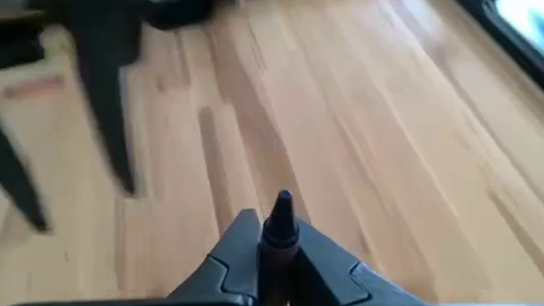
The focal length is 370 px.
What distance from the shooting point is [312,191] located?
0.38 metres

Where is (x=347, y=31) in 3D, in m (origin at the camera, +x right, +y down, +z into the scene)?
(0.105, -0.170, 0.541)

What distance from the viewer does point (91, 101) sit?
110 mm

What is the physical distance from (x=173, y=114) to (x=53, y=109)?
15.4cm

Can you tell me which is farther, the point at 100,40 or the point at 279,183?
the point at 279,183

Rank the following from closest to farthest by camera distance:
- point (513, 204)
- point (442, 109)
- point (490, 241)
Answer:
point (490, 241) → point (513, 204) → point (442, 109)

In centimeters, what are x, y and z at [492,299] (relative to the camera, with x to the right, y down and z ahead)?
(18.5, 12.4, 32.2)

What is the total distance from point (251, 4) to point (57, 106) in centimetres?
32.2

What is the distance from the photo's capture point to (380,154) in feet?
1.35

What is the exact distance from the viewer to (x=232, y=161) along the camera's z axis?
40.4 cm

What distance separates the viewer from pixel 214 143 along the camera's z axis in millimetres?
418

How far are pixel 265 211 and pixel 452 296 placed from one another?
177mm

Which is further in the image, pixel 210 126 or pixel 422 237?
pixel 210 126

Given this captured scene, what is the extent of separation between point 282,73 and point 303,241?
0.42 m

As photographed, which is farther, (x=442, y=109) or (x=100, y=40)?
(x=442, y=109)

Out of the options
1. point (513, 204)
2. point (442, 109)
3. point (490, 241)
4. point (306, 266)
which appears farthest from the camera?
point (442, 109)

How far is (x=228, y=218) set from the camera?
0.36 metres

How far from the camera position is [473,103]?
0.46m

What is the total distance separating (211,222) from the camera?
35.9 cm

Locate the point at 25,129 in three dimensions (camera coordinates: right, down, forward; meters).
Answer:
(-0.295, -0.028, 0.425)

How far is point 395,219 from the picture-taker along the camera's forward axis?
365 millimetres

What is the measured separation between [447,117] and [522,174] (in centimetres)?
9.6

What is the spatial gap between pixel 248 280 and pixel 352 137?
0.37 metres
